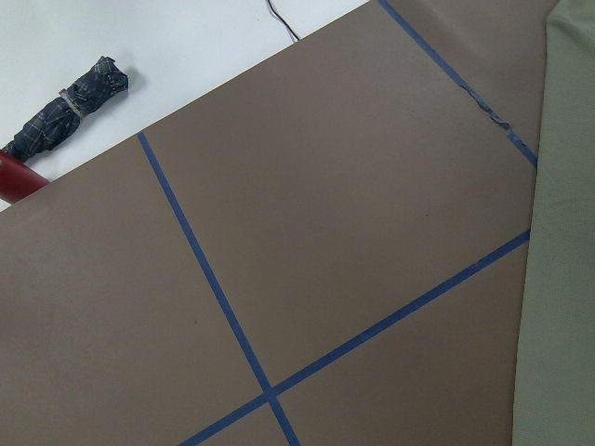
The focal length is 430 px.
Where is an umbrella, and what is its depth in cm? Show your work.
Pixel: (57, 121)
Opposite edges: (54, 100), (76, 127)
Span in the image = sqrt((76 - 54)**2 + (127 - 100)**2) = 35 px
Physical span ~ 5.6 cm
Distance from the camera = focal length * physical span / span in the image = 430 * 5.6 / 35 = 68.8 cm
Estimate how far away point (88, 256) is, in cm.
56.1
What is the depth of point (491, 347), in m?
0.45
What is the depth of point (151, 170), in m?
0.59
